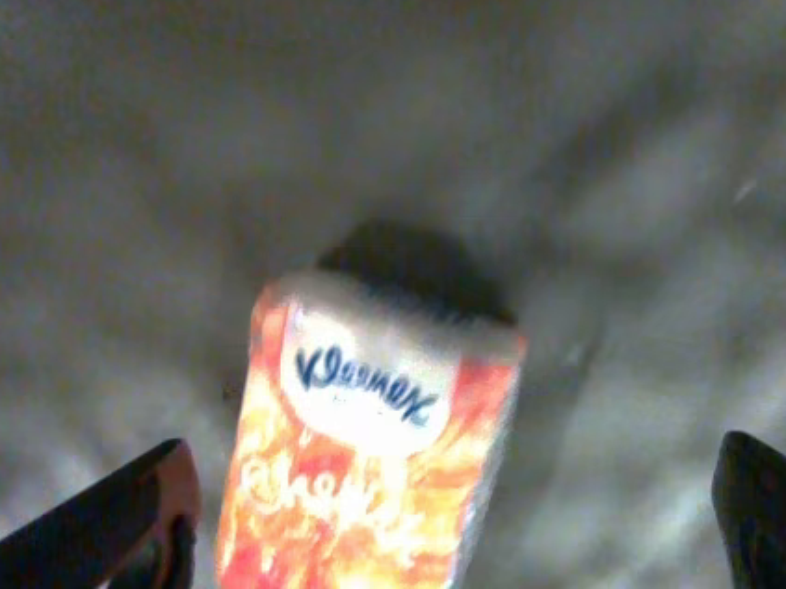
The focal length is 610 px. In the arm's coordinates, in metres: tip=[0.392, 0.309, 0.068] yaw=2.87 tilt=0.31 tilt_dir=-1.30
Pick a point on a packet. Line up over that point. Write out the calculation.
Packet: at (387, 355)
Spot straight below the gripper: (473, 413)
Offset right in the image ~ -0.017 m
Offset up in the image ~ 0.011 m
Image right, in the arm's axes = (cos(yaw), sin(yaw)) = (cos(2.87), sin(2.87)) = (-0.963, 0.268)
Image up, in the arm's axes = (-sin(yaw), cos(yaw)) = (-0.268, -0.963)
Move = offset right * image right + offset up * image up = -0.017 * (-0.963, 0.268) + 0.011 * (-0.268, -0.963) = (0.013, -0.015) m
Goal = tip + move = (0.392, 0.309) + (0.013, -0.015) = (0.405, 0.294) m
Distance to move = sqrt(0.013**2 + (-0.015)**2) = 0.01985 m
Lined up already (within 0.02 m)? 0.01985 < 0.02, so yes
